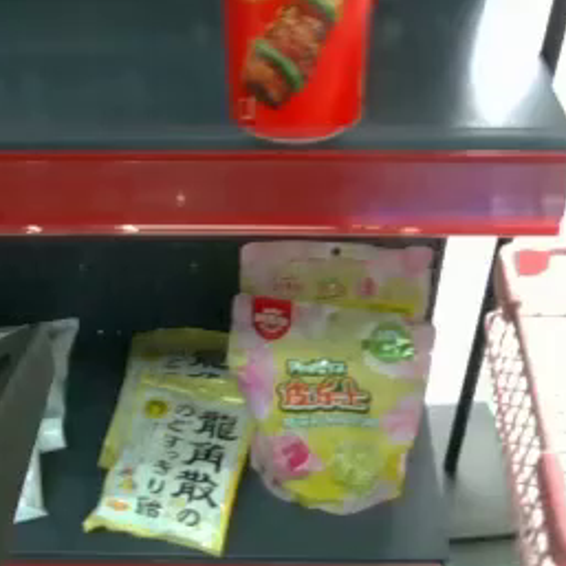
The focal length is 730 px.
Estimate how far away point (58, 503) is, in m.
0.70
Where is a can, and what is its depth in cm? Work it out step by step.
Location: (296, 18)
Opposite edges: (227, 60), (364, 60)
Apparent size = 364 - 227 = 137 px
Actual size ~ 6.3 cm
Depth = focal length * actual size / apparent size = 730 * 6.3 / 137 = 33.6 cm
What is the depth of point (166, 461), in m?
0.71
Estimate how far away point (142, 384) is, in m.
0.77
